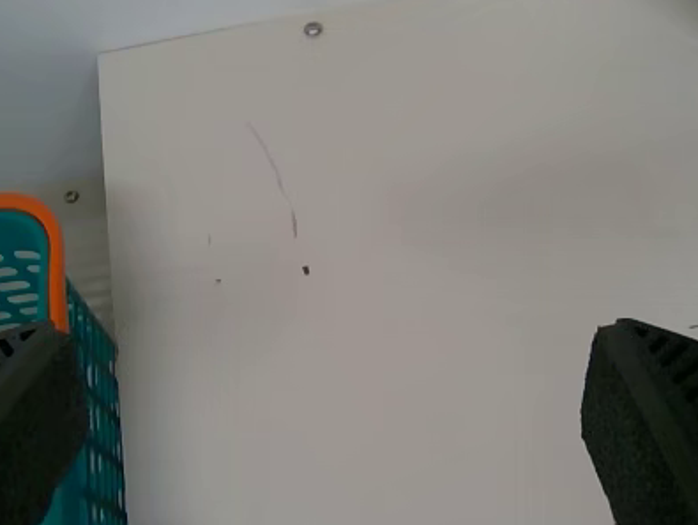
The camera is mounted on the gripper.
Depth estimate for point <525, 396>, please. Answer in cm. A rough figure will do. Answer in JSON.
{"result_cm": 41}
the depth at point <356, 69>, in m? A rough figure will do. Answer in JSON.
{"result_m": 0.53}
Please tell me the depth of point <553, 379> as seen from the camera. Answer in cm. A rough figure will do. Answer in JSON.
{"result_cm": 41}
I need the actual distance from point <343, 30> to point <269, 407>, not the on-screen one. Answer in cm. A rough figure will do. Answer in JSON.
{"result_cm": 30}
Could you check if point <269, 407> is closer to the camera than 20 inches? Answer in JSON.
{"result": true}
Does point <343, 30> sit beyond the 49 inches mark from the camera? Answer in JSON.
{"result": false}
